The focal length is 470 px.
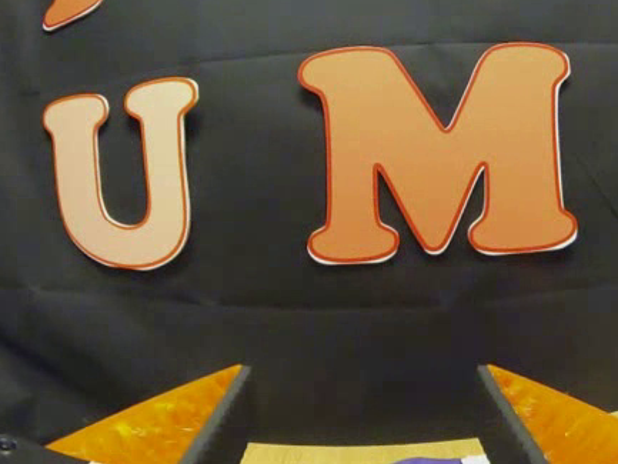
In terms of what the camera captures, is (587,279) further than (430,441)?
No

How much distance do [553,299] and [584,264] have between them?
7.1 centimetres

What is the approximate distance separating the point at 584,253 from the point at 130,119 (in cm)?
71.5

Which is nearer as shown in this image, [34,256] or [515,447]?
[515,447]

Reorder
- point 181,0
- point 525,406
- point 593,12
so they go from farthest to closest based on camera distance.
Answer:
point 181,0 > point 593,12 > point 525,406

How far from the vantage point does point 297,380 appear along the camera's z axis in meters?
0.68

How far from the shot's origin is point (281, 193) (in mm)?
625

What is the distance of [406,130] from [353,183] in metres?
0.10

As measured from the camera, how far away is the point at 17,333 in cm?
75.9

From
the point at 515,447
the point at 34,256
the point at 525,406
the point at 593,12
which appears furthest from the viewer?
the point at 34,256

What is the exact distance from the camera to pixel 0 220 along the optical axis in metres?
0.73

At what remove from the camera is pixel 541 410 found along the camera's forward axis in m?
0.11

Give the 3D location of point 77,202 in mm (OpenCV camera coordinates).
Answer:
(-390, -46, 697)

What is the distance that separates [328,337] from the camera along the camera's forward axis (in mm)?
656

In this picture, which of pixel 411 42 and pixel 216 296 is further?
pixel 216 296

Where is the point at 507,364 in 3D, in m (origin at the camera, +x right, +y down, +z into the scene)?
(0.290, 0.236, 0.616)

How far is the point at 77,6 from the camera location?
0.68 metres

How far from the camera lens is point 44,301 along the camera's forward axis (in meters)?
0.74

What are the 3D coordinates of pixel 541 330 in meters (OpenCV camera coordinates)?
(0.333, 0.174, 0.594)

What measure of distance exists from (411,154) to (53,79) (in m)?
0.64

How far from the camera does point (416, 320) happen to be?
623mm

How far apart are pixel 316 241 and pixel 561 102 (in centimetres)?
40.2

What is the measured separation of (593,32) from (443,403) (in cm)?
66.9
